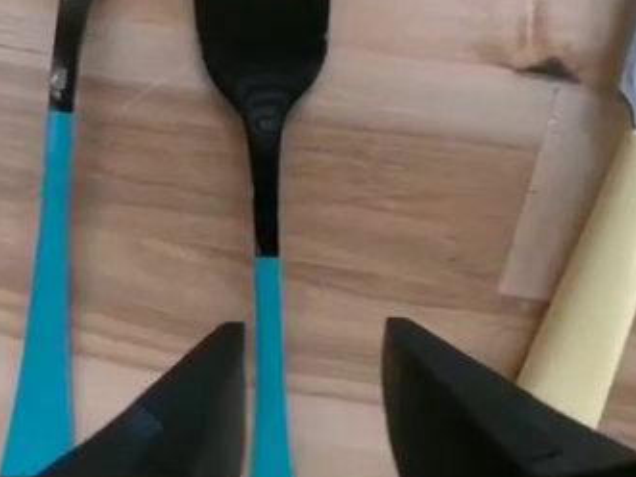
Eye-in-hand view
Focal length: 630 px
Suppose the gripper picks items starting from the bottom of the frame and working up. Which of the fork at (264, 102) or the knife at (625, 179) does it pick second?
The fork.
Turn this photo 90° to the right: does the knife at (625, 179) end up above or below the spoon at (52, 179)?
Below.
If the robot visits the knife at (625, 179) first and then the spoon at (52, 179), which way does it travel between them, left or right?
Left.
